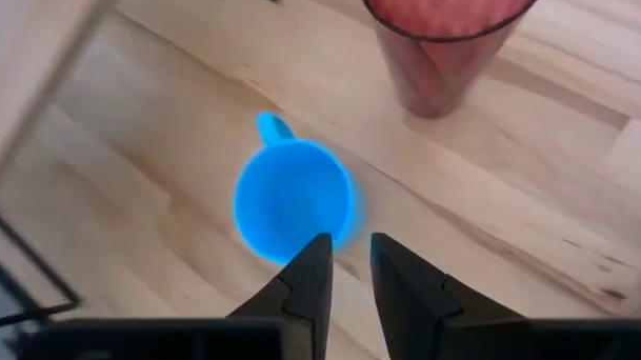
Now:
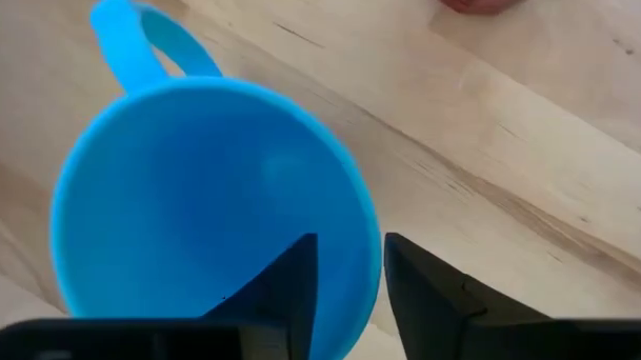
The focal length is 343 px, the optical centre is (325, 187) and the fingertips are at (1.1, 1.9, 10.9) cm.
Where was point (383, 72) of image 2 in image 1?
[378, 143]
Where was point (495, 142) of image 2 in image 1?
[437, 181]
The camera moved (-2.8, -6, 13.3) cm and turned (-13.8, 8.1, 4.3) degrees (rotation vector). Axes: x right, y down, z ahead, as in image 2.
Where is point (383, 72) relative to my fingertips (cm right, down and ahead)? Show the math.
Match in image 1: (378, 143)
Lens distortion: small
With the camera's turn undone = (378, 143) rotated by (13.8, -8.1, -4.3) degrees = (324, 53)
Shift in x = 324 - 383 = -59 px
Pixels from centre = 324 - 325 = -1 px
Depth = (focal length * move right - pixels from centre * move ahead) / shift = (343 * (-2.8) - (-1) * 13.3) / (-59) = (-960.4 - (-13.3)) / (-59) = -947.1 / (-59) = 16.1 cm
Right of the camera = (x - centre x) * depth / focal length = (383 - 325) * 16.1 / 343 = 2.7 cm
Down from the camera = (y - centre y) * depth / focal length = (72 - 187) * 16.1 / 343 = -5.4 cm
From the fingertips = (right, down, depth) - fingertips = (2.7, -5.4, 16.1) - (1.1, 1.9, 10.9) = (1.6, -7.3, 5.2) cm
Between the fingers? no
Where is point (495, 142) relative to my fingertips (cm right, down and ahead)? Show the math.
Match in image 1: (437, 181)
Lens distortion: small
With the camera's turn undone = (437, 181) rotated by (13.8, -8.1, -4.3) degrees = (384, 91)
Shift in x = 384 - 495 = -111 px
Pixels from centre = 384 - 325 = 59 px
Depth = (focal length * move right - pixels from centre * move ahead) / shift = (343 * (-2.8) - 59 * 13.3) / (-111) = (-960.4 - 784.7) / (-111) = -1745.1 / (-111) = 15.7 cm
Right of the camera = (x - centre x) * depth / focal length = (495 - 325) * 15.7 / 343 = 7.8 cm
Down from the camera = (y - centre y) * depth / focal length = (142 - 187) * 15.7 / 343 = -2.1 cm
From the fingertips = (right, down, depth) - fingertips = (7.8, -2.1, 15.7) - (1.1, 1.9, 10.9) = (6.7, -4.0, 4.8) cm
Between the fingers? no
